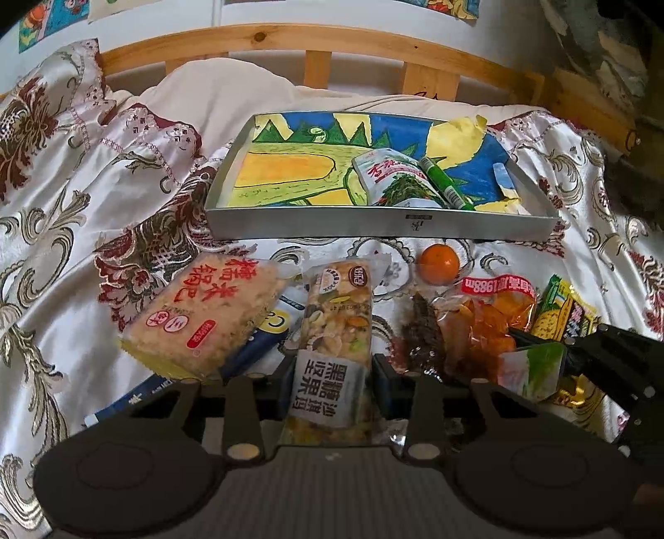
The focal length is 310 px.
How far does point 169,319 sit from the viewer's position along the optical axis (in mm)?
165

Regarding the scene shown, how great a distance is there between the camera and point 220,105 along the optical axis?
38.1 centimetres

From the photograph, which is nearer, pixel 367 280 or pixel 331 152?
pixel 367 280

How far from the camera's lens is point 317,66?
0.450m

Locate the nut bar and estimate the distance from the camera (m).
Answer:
(334,332), 0.145 m

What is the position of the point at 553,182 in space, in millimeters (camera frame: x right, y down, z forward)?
(325, -158, 352)

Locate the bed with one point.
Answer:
[62,207]

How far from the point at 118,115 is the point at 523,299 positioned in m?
0.490

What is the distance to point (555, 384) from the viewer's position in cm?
12.5

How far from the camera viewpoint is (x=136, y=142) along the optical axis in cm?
27.7

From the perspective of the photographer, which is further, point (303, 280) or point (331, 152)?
point (331, 152)

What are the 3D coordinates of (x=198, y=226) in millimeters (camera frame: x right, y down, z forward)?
(-129, -59, 267)

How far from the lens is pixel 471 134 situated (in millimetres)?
401

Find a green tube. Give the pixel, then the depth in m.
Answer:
[446, 183], 0.312 m

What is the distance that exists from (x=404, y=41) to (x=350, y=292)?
0.539 meters

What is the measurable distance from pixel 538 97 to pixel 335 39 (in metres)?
0.468

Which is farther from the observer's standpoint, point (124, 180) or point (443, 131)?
point (443, 131)

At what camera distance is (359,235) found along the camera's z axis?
10.61 inches

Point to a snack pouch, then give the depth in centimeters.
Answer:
[394,178], 29.5 centimeters

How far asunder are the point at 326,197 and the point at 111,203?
0.217m

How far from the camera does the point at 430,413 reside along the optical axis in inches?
2.97
